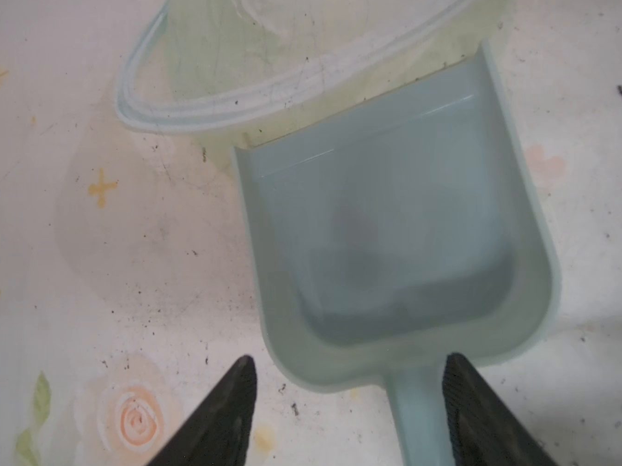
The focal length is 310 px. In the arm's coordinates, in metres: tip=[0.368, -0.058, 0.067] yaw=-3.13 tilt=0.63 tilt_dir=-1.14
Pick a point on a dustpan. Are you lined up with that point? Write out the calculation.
Dustpan: at (391, 238)
Going straight down, the gripper lands at: (382, 327)
Offset right in the image ≈ 0.005 m
Offset up in the image ≈ 0.039 m
Image right, in the arm's axes = (cos(yaw), sin(yaw)) = (cos(-3.13), sin(-3.13)) = (-1.000, -0.012)
Image up, in the arm's axes = (-sin(yaw), cos(yaw)) = (0.012, -1.000)
Move = offset right × image right + offset up × image up = 0.005 × (-1.000, -0.012) + 0.039 × (0.012, -1.000) = (-0.005, -0.039) m
Goal = tip + move = (0.368, -0.058) + (-0.005, -0.039) = (0.363, -0.097) m
Length of the move = √((-0.005)² + (-0.039)²) = 0.039 m
Lined up (within 0.02 m)? 0.039 ≥ 0.02, so no
